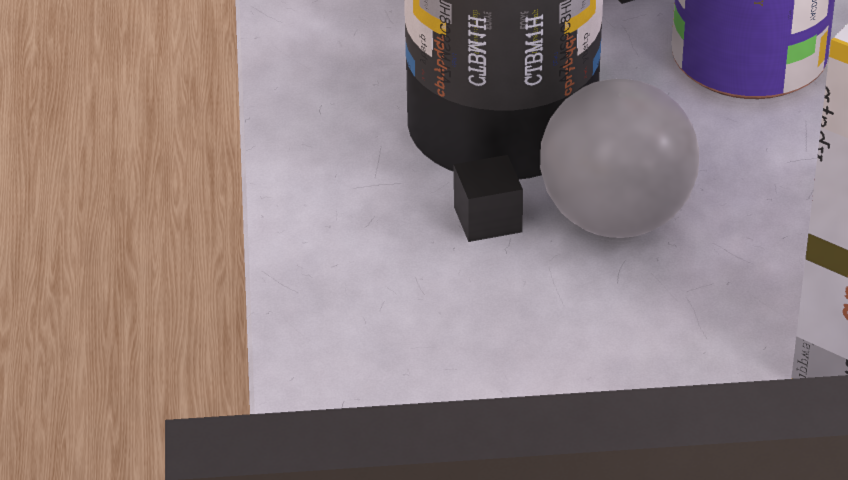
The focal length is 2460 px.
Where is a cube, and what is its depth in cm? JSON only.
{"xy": [488, 198], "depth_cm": 105.9}
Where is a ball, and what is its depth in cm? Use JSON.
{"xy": [619, 158], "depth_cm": 102.7}
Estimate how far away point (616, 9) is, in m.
1.201
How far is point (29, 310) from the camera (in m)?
2.378
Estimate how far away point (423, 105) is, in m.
1.100
